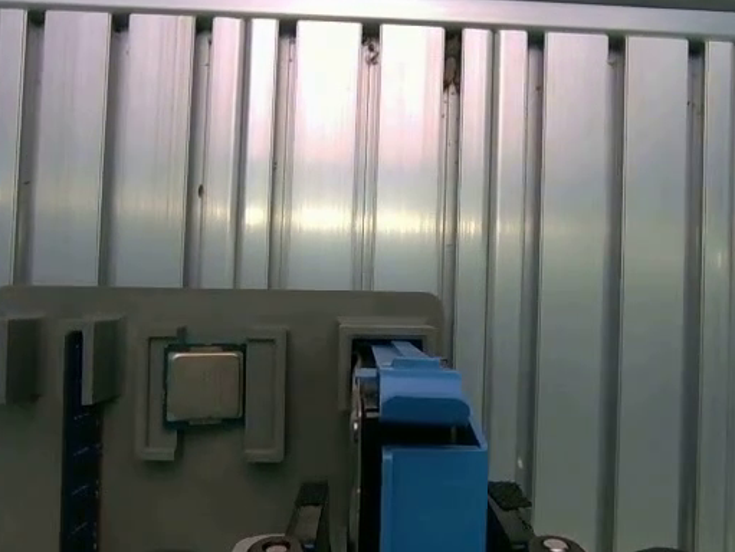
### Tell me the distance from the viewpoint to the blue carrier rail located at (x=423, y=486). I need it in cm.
Its depth is about 10.8 cm.

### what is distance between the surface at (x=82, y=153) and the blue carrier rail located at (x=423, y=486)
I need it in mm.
~239 mm

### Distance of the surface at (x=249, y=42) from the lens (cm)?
Close to 27.4 cm.

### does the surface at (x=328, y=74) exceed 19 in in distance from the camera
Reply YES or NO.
NO

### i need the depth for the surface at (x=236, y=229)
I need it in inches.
Looks like 10.7 in.

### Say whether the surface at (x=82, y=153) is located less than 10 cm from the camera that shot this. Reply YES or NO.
NO

